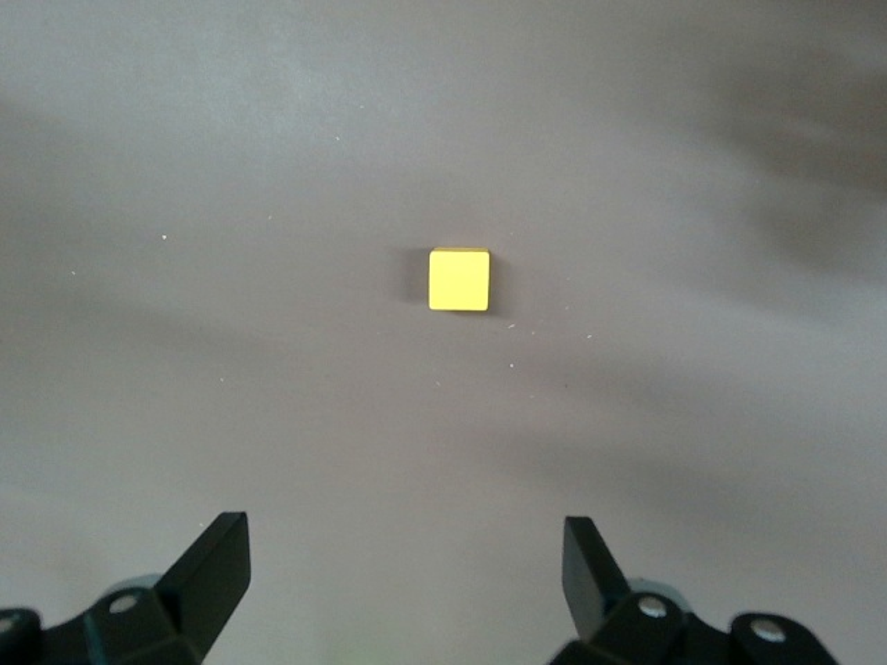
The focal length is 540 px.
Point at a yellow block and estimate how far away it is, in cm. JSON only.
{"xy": [458, 269], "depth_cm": 45.5}
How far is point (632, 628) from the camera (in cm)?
9.9
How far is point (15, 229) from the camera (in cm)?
51.7
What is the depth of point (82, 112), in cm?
48.8
